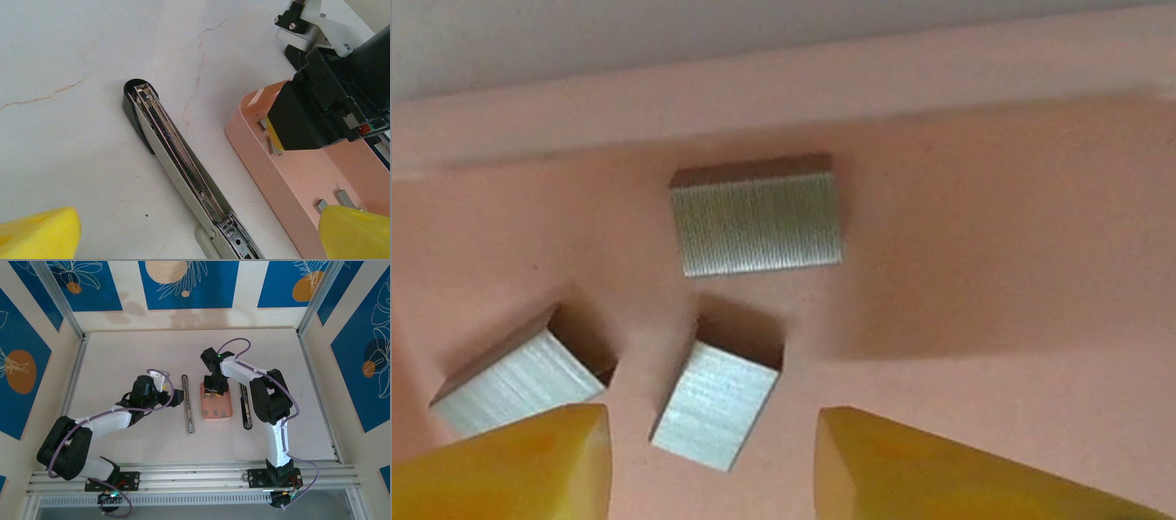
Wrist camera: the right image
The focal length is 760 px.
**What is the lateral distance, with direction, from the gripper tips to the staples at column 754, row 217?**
0.5cm to the right.

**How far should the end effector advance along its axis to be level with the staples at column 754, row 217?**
About 0.9cm.

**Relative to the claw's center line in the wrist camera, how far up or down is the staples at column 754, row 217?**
2.7cm up in the wrist view.

